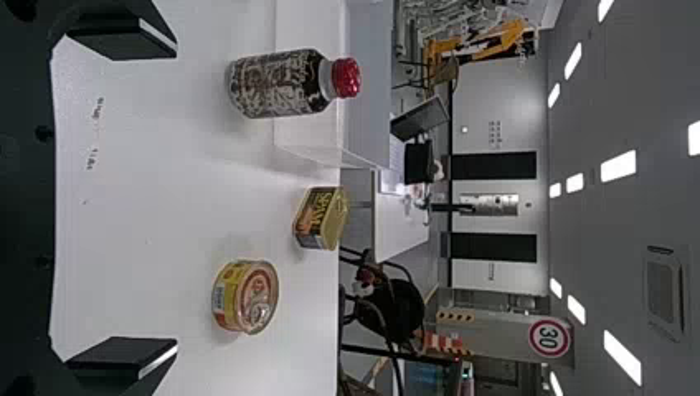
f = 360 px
Operator: How far does the camera sit from the spot at column 416, row 86?
Robot: 478 centimetres
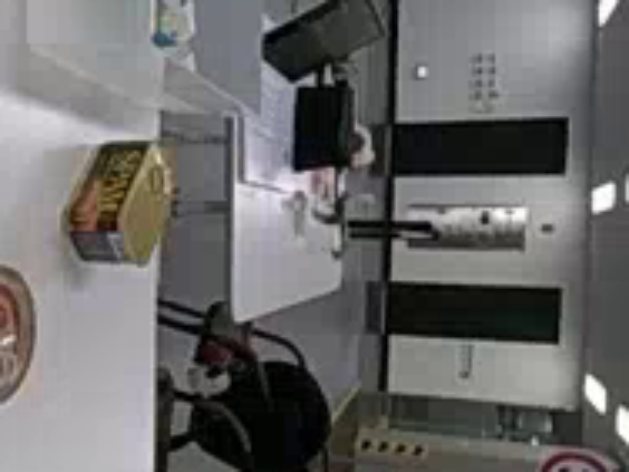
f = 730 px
Operator: How far does the camera sit from the spot at column 142, row 249?
Robot: 52 centimetres
